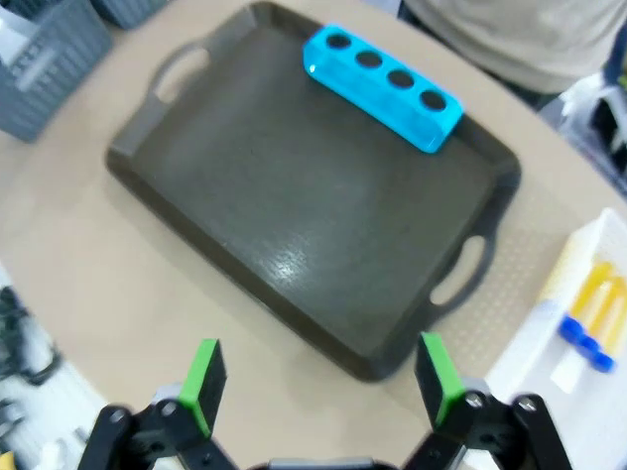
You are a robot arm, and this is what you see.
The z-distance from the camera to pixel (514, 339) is 327 mm.
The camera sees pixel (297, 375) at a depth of 336 mm.
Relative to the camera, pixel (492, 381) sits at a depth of 307 mm.
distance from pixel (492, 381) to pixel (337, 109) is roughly 330 mm
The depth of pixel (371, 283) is 346 mm.
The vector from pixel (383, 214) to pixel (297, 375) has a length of 182 mm.
